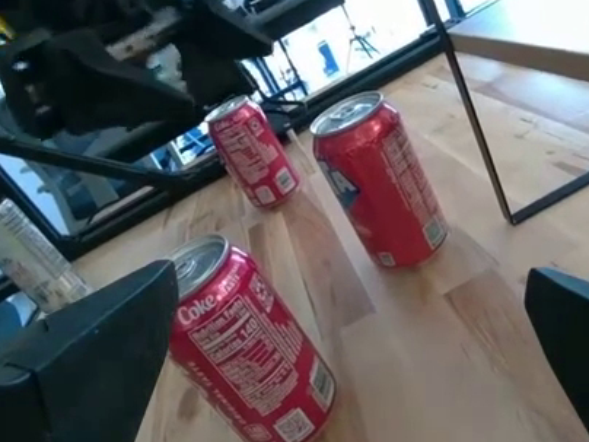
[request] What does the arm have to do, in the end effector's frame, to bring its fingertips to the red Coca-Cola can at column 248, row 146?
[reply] 8.8 centimeters left, 6.8 centimeters down, 41.2 centimeters forward.
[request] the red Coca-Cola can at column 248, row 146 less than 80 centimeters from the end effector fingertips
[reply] Yes.
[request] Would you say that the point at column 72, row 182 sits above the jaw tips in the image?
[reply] Yes.
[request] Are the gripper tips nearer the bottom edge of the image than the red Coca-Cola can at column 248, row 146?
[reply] Yes.
